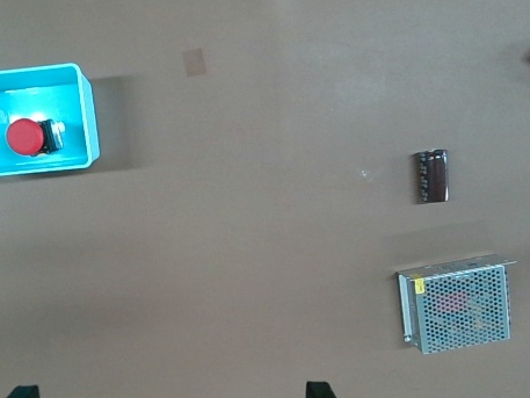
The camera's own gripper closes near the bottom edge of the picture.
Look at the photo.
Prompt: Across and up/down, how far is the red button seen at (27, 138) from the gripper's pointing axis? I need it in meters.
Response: 0.176 meters to the left, then 0.125 meters up

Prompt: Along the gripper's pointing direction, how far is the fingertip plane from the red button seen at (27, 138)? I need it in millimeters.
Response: around 317 millimeters

